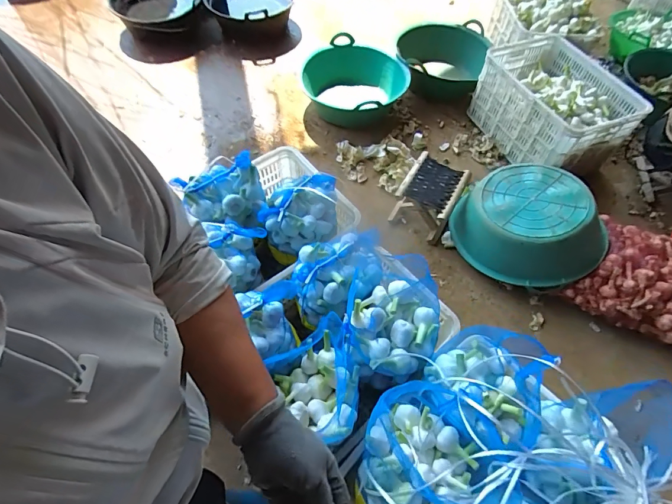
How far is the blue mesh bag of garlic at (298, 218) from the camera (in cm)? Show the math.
Edge pixels: (292, 179), (292, 263)
Physical size ≈ 25.1 cm
Size in the image = 263 - 179 = 84 px
Focal length ≈ 370 px
Distance from the camera = focal length * physical size / size in the image = 370 * 25.1 / 84 = 110.6 cm
